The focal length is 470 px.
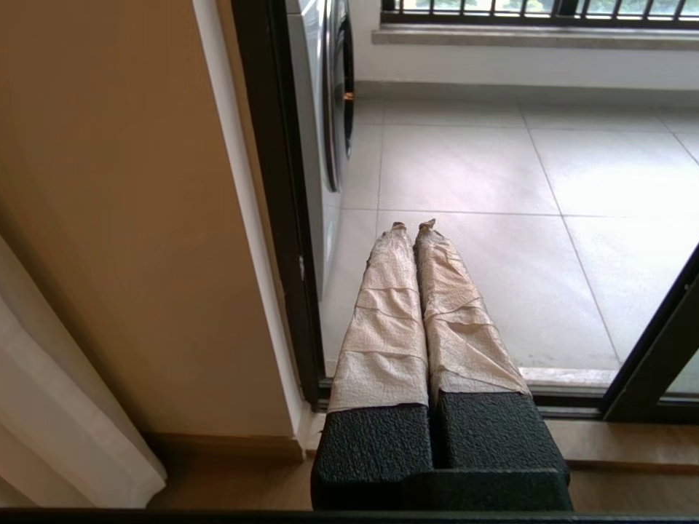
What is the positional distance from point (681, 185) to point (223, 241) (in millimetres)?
1655

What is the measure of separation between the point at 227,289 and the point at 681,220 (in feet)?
4.854

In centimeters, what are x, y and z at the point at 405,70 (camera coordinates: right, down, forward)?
(23.7, -80.1, 199.6)

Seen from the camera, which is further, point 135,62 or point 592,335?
point 592,335

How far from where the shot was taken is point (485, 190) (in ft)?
5.251

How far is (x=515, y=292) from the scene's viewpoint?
4.183ft

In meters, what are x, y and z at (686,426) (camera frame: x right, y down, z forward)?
(0.699, 0.340, 0.944)

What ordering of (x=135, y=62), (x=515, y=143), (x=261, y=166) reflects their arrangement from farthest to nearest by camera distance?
(x=515, y=143) → (x=261, y=166) → (x=135, y=62)

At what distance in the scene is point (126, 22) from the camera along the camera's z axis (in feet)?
1.302

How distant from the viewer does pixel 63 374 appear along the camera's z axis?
656mm

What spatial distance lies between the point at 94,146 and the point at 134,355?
392 millimetres

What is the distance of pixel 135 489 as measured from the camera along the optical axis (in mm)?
818

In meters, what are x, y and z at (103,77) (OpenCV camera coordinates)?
(-0.218, -0.164, 0.433)

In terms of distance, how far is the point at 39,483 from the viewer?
26.18 inches

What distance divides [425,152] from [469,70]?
490 millimetres

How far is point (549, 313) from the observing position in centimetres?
122.3

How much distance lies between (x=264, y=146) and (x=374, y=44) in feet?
5.186

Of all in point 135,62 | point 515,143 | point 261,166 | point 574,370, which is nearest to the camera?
point 135,62

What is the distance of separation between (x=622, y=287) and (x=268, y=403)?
101.1 centimetres

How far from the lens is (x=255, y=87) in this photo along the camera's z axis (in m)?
0.508

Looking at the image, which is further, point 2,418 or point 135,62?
point 2,418

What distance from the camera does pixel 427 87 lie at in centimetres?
203.2

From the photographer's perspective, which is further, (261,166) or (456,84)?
(456,84)
